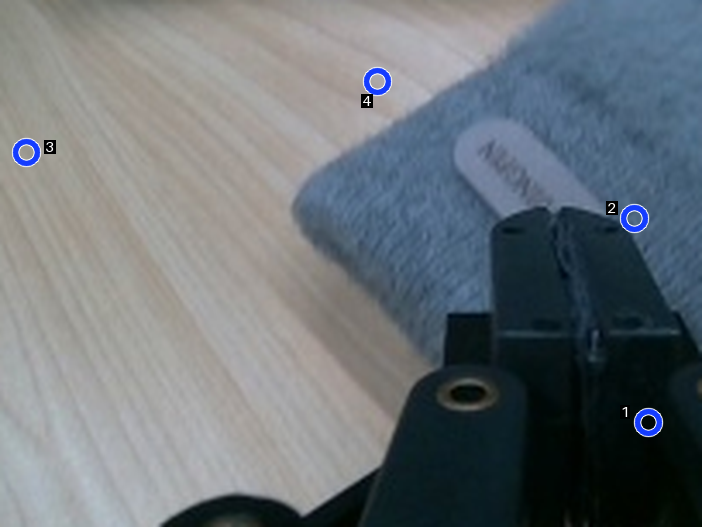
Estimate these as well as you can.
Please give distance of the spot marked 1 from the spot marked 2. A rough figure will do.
The real-world distance between the spot marked 1 and the spot marked 2 is approximately 68mm.
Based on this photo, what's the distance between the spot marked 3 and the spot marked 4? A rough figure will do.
Between the spot marked 3 and the spot marked 4, the distance is 99mm.
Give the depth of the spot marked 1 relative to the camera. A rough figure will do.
The z-distance from the camera to the spot marked 1 is 73mm.
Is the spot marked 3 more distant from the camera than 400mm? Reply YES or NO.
NO
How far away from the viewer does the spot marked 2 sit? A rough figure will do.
Relative to the camera, the spot marked 2 sits at a depth of 133mm.
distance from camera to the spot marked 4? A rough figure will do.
The spot marked 4 has a depth from the camera of 207mm.
